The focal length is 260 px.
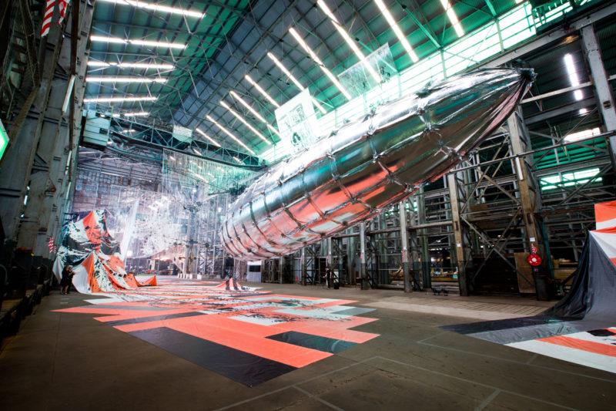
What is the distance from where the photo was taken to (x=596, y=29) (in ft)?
39.3

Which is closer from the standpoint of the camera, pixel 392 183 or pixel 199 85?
pixel 392 183

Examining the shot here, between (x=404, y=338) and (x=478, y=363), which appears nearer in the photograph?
(x=478, y=363)

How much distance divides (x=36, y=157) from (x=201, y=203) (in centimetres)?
1786

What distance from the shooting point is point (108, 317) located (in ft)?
19.3

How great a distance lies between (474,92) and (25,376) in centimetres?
523

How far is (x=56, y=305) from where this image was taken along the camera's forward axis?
765 cm

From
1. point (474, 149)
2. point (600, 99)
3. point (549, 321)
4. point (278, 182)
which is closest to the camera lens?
point (474, 149)

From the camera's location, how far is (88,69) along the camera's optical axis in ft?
62.4

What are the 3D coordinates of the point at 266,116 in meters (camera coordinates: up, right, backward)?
(8.54, -4.01, -25.23)

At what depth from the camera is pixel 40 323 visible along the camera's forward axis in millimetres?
5090

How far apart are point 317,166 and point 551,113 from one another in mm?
18106

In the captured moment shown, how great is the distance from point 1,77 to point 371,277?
58.2 feet

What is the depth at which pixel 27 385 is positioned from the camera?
232 cm

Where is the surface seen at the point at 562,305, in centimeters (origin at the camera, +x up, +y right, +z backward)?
(-261, 663, -688)

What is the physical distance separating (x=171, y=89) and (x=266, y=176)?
26.1 metres

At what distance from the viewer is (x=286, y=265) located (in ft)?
80.0

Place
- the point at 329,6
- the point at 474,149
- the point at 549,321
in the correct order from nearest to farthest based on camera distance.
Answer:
the point at 474,149 → the point at 549,321 → the point at 329,6

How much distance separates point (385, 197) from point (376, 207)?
0.20 meters

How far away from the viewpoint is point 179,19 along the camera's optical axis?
17.2 meters

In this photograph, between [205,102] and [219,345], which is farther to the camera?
[205,102]

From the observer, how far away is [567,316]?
20.3ft

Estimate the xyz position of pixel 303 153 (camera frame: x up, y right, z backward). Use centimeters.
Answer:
(69, -6, -352)
